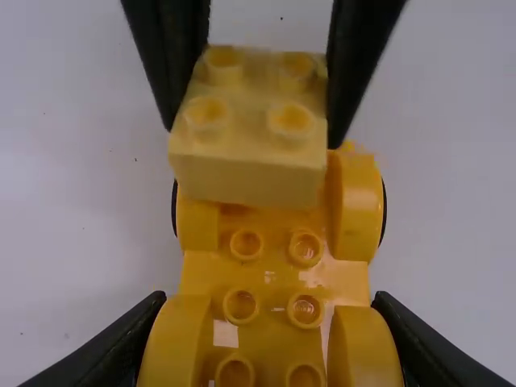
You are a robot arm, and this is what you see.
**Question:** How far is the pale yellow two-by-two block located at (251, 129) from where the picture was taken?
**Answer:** 0.067 metres.

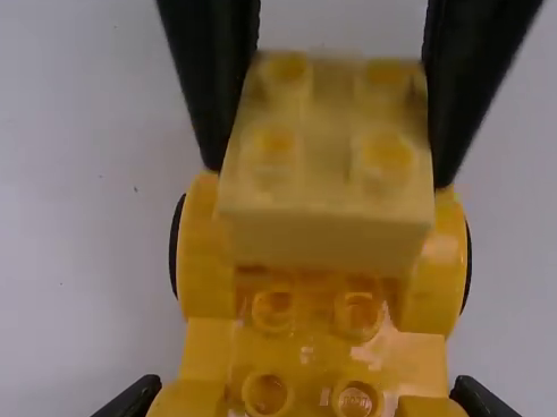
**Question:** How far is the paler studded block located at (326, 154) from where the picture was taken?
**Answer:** 0.071 metres.

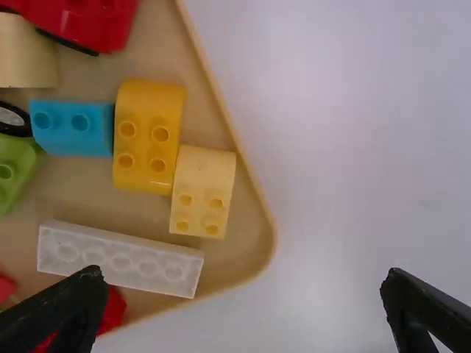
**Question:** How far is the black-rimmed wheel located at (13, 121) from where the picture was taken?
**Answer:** 0.145 metres.

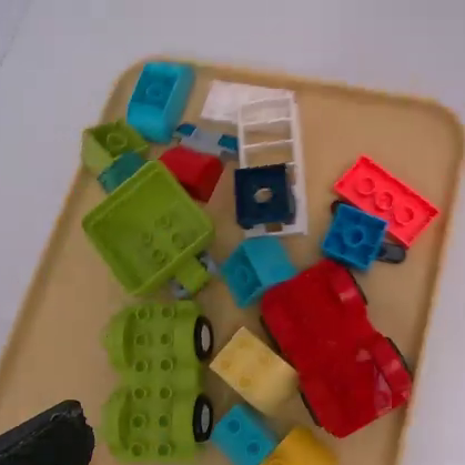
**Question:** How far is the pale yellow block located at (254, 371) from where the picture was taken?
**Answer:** 0.254 metres.

